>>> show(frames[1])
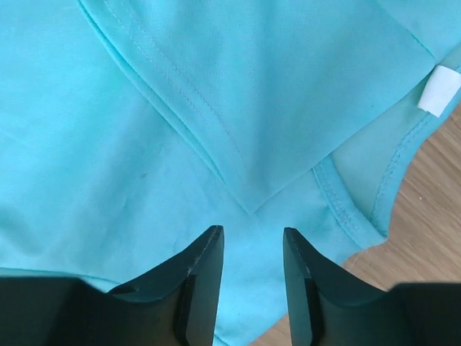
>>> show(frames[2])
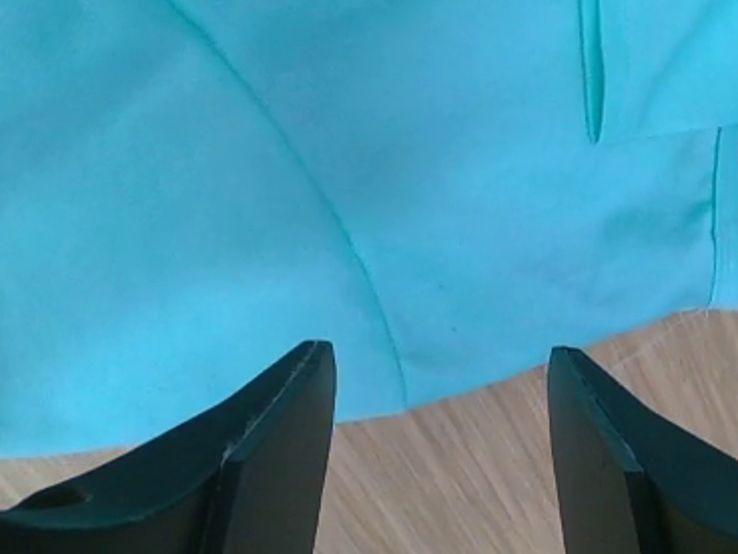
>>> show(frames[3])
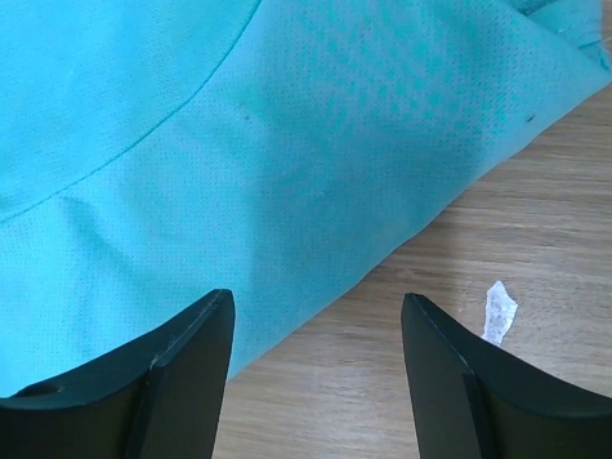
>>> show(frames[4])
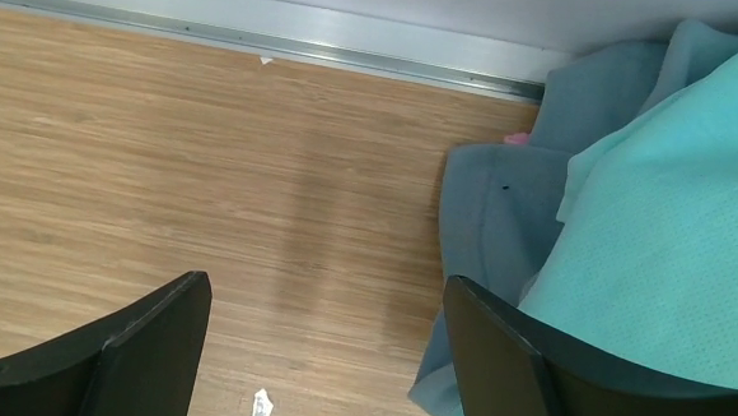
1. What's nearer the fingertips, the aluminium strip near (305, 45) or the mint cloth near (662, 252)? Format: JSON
{"result": "mint cloth"}
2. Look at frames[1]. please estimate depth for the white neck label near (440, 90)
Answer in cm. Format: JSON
{"result_cm": 18.1}
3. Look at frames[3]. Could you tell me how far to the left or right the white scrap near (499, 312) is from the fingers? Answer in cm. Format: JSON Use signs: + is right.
{"right_cm": 6.3}
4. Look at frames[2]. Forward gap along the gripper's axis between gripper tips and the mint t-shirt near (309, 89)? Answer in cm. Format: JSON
{"result_cm": 10.5}
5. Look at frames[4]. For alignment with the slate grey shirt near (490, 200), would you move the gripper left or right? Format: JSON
{"result": "right"}
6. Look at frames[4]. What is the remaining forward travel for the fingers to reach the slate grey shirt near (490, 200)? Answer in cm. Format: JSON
{"result_cm": 8.0}
